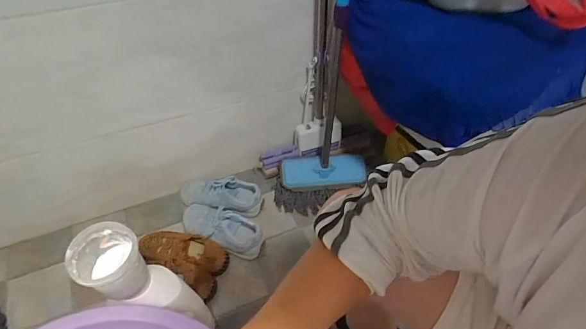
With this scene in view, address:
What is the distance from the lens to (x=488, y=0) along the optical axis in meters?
0.674

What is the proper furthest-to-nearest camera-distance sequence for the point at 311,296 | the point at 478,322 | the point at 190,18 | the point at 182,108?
the point at 182,108 → the point at 190,18 → the point at 478,322 → the point at 311,296

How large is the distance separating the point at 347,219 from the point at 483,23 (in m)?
0.538

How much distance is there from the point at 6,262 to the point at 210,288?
1.756 ft

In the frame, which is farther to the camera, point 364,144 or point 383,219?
point 364,144

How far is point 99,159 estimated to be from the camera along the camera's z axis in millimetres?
890

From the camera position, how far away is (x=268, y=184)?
1.066 meters

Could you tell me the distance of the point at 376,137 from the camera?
1.091m

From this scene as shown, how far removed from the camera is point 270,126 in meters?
1.010

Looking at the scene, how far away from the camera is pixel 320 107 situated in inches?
40.04

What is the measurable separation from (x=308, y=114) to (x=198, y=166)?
1.132 ft

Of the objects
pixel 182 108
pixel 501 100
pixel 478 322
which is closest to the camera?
pixel 478 322

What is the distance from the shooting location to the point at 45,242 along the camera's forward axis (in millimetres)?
938

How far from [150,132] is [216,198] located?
0.786ft

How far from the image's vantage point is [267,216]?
3.292 ft

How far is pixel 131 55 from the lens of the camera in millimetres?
726

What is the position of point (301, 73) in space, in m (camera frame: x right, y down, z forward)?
(0.021, -0.235, 0.922)

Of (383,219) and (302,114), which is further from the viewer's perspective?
(302,114)

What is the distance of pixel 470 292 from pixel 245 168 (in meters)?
0.751

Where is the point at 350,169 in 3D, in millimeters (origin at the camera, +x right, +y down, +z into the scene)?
(166, 14, 1038)

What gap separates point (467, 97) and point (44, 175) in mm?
946

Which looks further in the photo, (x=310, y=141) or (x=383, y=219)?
(x=310, y=141)

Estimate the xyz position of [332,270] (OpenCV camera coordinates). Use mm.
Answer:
(37, 101, 341)
